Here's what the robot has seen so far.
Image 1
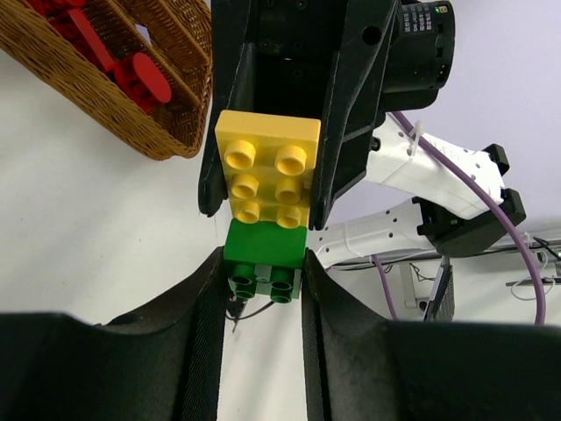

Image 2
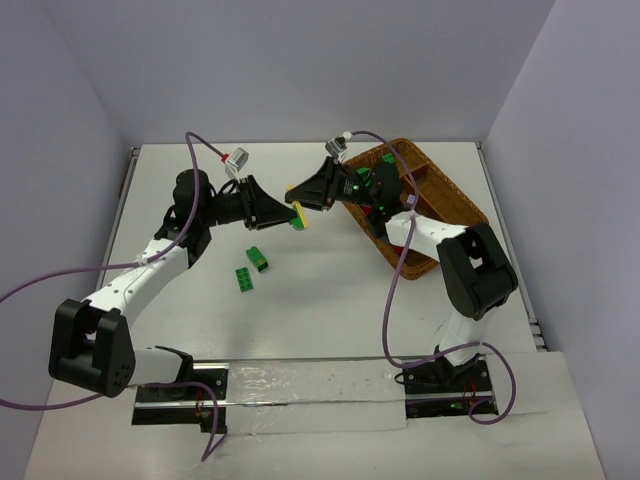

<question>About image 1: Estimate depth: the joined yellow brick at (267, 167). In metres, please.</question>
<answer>0.110</answer>
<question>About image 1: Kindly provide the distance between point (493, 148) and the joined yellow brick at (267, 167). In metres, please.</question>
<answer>0.355</answer>
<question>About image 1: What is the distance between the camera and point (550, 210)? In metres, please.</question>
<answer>0.729</answer>
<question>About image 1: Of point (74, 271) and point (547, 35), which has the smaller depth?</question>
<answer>point (74, 271)</answer>
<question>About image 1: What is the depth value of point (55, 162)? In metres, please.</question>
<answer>0.344</answer>
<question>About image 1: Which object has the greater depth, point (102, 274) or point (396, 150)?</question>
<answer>point (102, 274)</answer>
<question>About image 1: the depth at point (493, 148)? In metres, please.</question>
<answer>0.369</answer>
